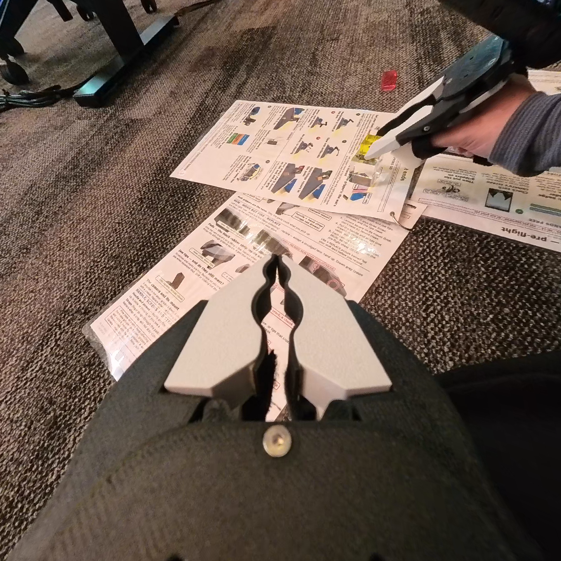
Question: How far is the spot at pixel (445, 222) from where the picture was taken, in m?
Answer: 0.330 meters

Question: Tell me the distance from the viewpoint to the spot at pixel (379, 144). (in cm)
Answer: 31.0 centimeters

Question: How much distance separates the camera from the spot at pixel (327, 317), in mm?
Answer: 88 millimeters

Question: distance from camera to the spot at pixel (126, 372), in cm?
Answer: 7.1 centimeters

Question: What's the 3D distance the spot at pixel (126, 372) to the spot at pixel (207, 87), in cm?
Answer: 79.7 centimeters

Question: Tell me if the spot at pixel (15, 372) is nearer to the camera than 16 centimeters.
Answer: Nope

